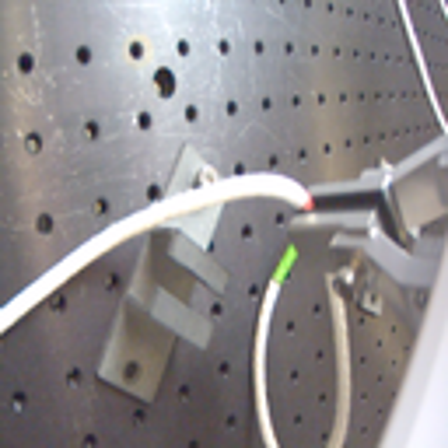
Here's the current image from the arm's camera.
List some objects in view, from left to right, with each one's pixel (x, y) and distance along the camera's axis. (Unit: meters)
- metal bracket: [155, 309], 0.131 m
- white cable: [278, 187], 0.127 m

